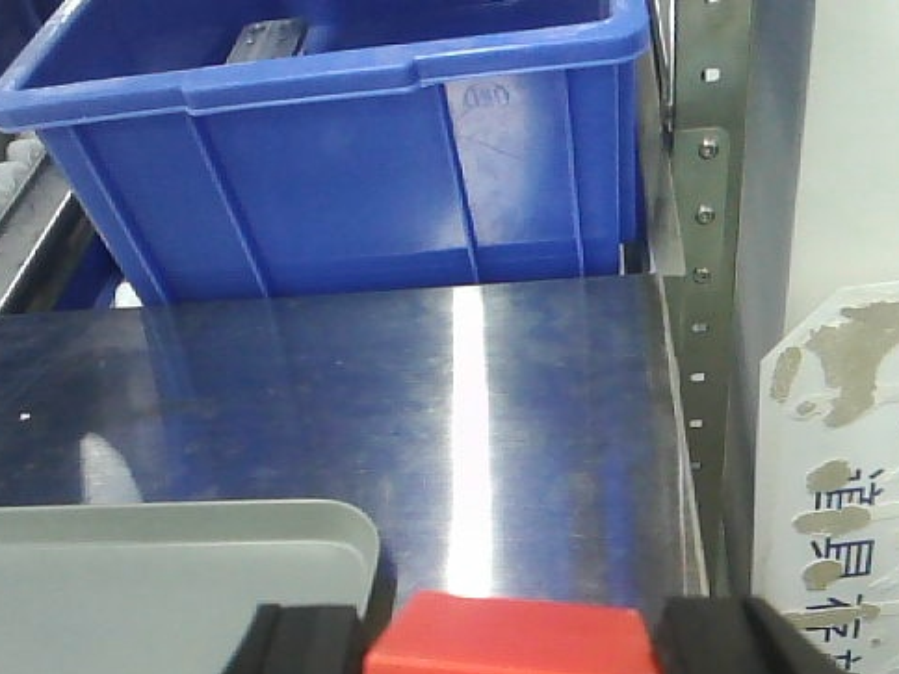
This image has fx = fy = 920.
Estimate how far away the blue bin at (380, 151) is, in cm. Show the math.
Physical span ≈ 31.6 cm
Endpoints: (51, 151), (634, 151)
Span in pixels = 634 − 51 = 583 px
Depth = focal length × physical span / span in pixels = 920 × 31.6 / 583 = 49.9 cm
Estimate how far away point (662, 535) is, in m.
0.378
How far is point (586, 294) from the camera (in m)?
0.524
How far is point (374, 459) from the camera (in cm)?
43.7
